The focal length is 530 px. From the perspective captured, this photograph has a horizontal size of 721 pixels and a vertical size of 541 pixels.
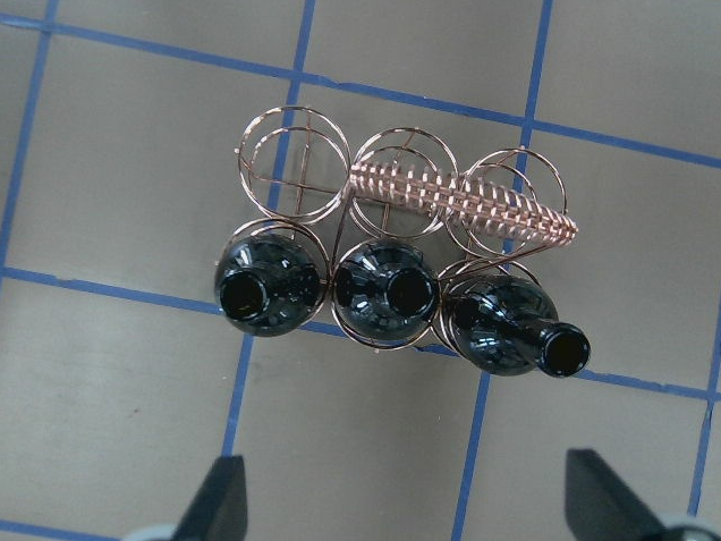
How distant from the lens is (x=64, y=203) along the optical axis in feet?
1.657

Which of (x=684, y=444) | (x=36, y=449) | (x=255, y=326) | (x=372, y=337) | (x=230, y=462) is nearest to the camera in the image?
(x=230, y=462)

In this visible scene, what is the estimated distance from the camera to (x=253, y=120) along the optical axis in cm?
51.4

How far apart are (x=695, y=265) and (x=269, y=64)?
47.7 centimetres

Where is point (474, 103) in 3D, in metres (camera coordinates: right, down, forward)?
(0.114, -0.167, 0.527)

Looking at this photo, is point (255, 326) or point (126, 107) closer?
point (255, 326)

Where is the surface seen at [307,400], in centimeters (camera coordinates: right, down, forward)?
(-5.1, 12.7, 51.6)

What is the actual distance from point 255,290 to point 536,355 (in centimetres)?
15.0

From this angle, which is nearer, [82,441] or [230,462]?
[230,462]

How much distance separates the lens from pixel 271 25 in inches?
20.34

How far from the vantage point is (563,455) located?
52.9 cm

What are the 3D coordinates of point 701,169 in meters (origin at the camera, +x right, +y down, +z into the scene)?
(0.351, -0.104, 0.540)

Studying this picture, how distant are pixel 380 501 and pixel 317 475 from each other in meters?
0.067

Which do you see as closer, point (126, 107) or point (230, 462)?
point (230, 462)

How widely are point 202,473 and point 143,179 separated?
28.9cm

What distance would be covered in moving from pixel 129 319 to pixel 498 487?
1.303ft

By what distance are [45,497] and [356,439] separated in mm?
302

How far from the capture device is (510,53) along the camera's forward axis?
52.9 cm

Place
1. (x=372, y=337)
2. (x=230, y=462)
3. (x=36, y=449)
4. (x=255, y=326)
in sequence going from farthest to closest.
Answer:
(x=36, y=449), (x=372, y=337), (x=255, y=326), (x=230, y=462)

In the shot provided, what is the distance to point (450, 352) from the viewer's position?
0.521m

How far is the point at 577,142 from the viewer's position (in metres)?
0.532

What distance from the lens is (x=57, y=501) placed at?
19.80 inches

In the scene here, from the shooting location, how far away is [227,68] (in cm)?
51.4
